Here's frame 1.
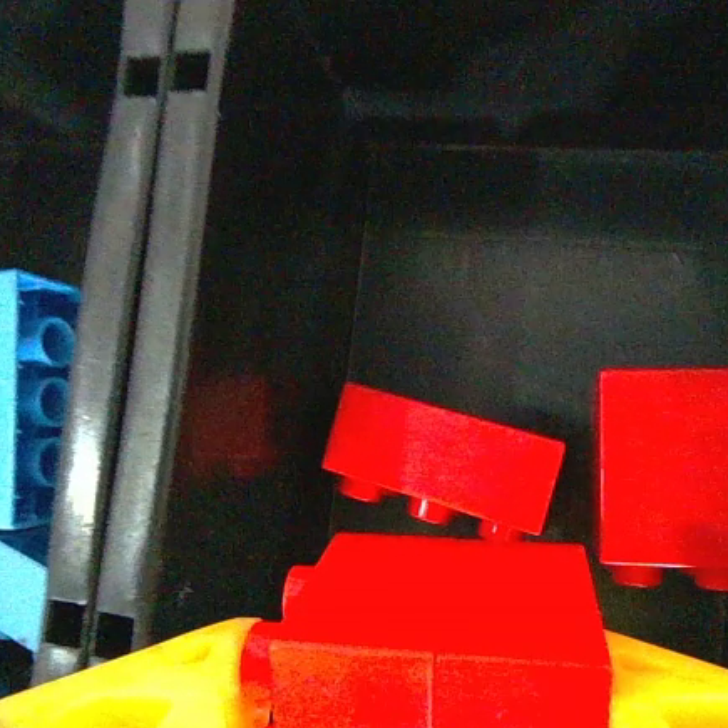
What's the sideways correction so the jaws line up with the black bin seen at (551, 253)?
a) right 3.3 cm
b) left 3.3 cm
a)
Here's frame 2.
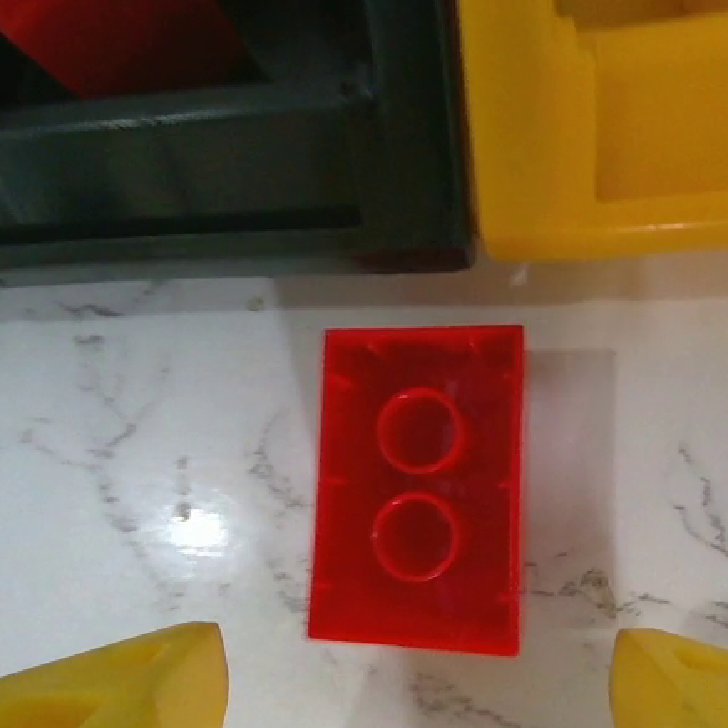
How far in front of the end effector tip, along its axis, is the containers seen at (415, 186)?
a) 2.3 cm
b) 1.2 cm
a)
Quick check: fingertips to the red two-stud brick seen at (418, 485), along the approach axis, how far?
1.8 cm.
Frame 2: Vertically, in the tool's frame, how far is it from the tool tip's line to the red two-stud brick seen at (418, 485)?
Up 1.8 cm.
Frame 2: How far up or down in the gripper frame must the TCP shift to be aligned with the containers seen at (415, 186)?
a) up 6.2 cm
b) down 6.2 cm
a)
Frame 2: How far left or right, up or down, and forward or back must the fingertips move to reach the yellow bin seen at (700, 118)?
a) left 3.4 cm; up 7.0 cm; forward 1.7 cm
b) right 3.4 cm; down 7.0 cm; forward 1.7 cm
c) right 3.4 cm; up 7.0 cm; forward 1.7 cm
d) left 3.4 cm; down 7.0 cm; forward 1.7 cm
c)
